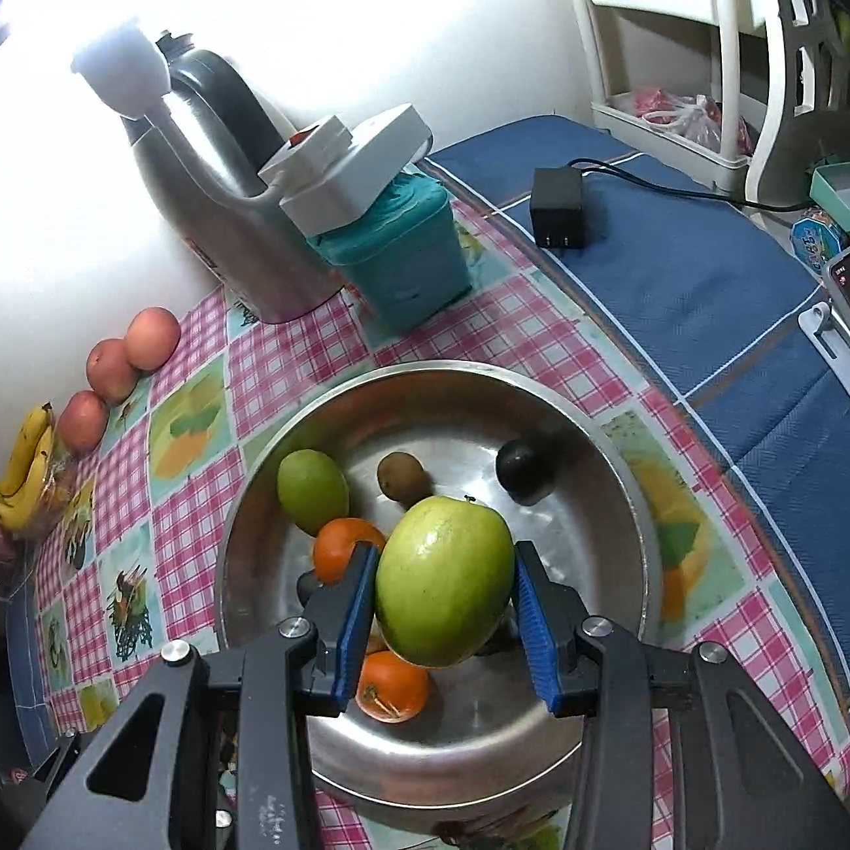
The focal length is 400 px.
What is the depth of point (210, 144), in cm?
18.3
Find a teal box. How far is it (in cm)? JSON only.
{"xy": [400, 255], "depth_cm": 21.1}
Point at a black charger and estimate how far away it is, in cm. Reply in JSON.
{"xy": [556, 202], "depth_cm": 22.9}
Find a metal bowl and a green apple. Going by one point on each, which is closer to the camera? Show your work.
Metal bowl: at (483, 754), depth ≈ 15.2 cm
Green apple: at (447, 561), depth ≈ 9.4 cm
Comparison: 9.4 < 15.2
Closer: green apple
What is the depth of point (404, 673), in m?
0.16
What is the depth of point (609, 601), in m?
0.16
